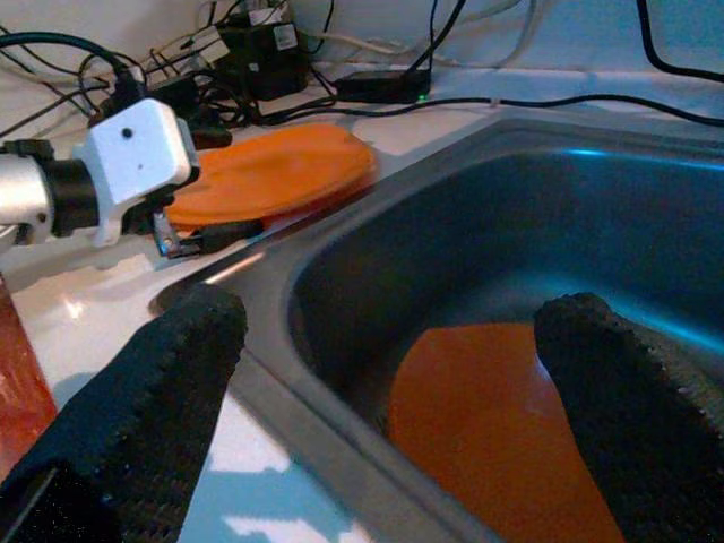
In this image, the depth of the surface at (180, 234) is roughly 359 millimeters.
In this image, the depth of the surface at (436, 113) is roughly 563 millimeters.
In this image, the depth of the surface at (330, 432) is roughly 195 millimeters.
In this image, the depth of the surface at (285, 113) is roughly 626 millimeters.
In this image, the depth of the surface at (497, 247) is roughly 469 millimeters.
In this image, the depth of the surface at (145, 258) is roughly 359 millimeters.
